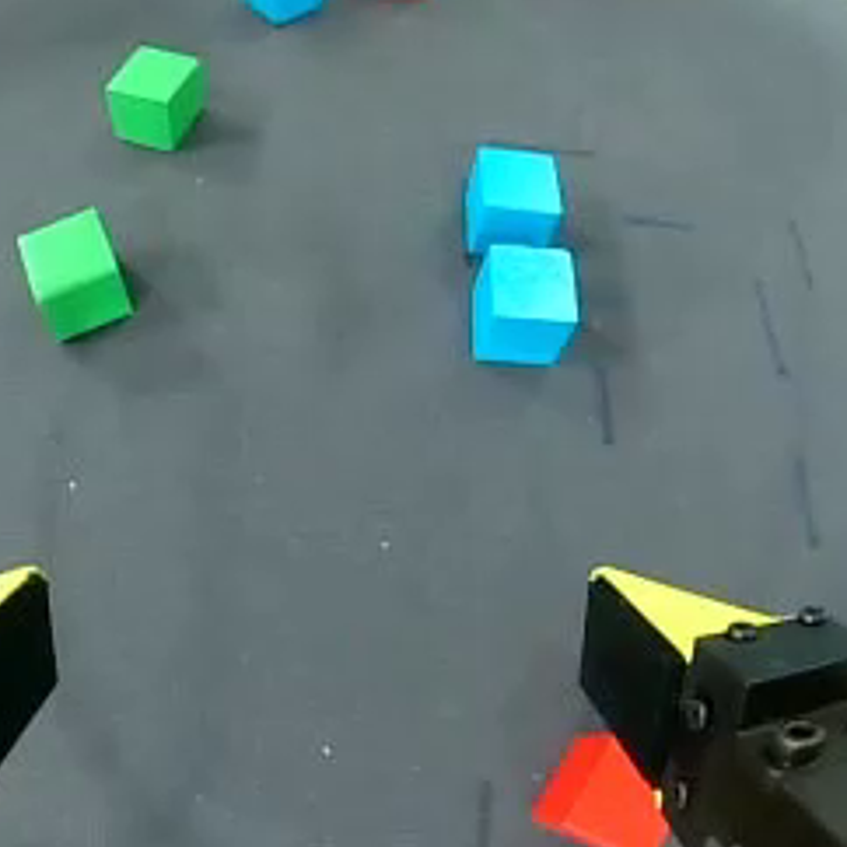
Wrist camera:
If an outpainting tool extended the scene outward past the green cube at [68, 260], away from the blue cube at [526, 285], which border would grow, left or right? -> Left
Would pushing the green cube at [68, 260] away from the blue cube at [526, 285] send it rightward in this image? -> No
